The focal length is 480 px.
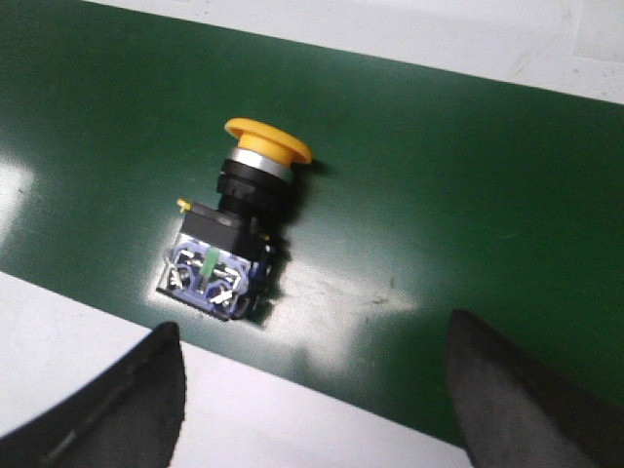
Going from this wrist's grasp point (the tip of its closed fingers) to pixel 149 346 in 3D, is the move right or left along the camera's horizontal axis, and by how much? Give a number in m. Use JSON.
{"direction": "left", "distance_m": 0.036}

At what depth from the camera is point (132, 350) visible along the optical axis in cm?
9.9

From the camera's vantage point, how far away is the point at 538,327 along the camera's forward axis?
0.19m

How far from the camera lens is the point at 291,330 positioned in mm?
207

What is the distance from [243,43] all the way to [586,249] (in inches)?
7.18

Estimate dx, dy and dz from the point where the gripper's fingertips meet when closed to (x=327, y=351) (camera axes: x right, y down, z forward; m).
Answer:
(0.005, 0.022, 0.086)

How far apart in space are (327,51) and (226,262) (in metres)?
0.12

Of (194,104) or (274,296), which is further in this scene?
(194,104)

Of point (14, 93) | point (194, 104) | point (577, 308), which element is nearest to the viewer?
point (577, 308)

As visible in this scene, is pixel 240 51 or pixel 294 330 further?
pixel 240 51

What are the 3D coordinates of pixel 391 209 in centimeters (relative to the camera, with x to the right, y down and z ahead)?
(3.6, -0.6, 21.1)

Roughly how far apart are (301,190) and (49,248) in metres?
0.13

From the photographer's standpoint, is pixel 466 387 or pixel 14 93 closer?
pixel 466 387

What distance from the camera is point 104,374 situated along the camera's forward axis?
89 mm

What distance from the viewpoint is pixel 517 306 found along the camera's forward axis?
7.60 inches

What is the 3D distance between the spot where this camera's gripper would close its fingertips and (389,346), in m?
0.09

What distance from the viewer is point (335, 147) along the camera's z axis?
8.72 inches

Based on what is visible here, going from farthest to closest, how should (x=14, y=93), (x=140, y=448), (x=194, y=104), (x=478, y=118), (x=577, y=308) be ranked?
(x=14, y=93), (x=194, y=104), (x=478, y=118), (x=577, y=308), (x=140, y=448)

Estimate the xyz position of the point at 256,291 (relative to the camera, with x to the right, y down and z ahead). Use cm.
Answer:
(-2.2, 2.9, 20.3)

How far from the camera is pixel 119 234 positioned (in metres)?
0.23

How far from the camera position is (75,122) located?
0.823 feet

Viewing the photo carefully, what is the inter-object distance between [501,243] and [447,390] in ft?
0.21

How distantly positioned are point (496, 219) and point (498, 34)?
145 mm

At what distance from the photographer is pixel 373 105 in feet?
0.73

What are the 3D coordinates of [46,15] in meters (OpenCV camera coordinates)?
(-0.146, -0.116, 0.270)

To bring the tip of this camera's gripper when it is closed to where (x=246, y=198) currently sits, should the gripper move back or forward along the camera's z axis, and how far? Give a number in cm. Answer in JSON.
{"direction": "forward", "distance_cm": 7.3}

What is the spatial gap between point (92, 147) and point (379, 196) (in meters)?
0.15
